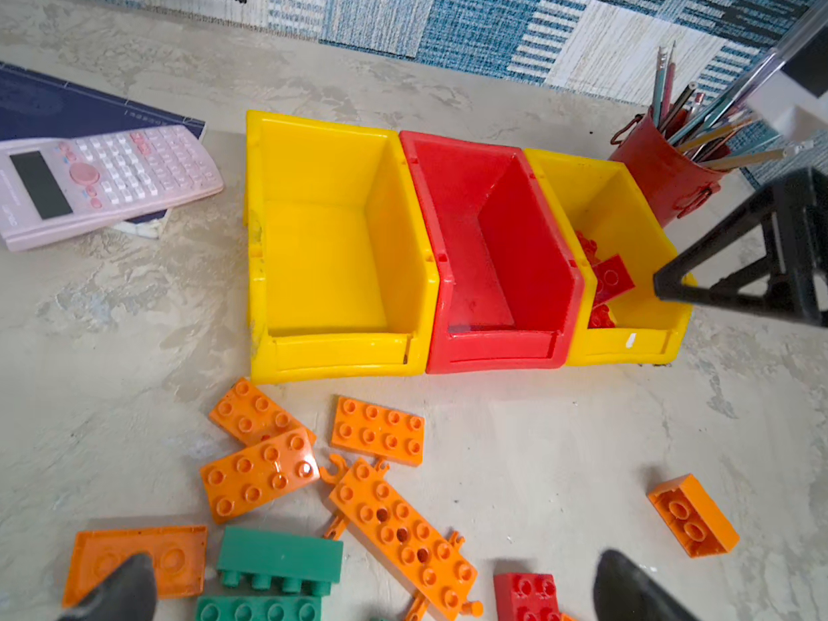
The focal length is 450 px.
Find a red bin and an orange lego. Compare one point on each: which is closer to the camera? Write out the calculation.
Red bin: at (512, 284), depth ≈ 40.6 cm
Orange lego: at (681, 501), depth ≈ 33.1 cm
Comparison: 33.1 < 40.6
Answer: orange lego
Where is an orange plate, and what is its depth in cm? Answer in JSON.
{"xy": [267, 470], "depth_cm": 26.6}
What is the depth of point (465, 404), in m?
0.348
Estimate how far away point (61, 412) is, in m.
0.267
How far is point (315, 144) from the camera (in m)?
0.351
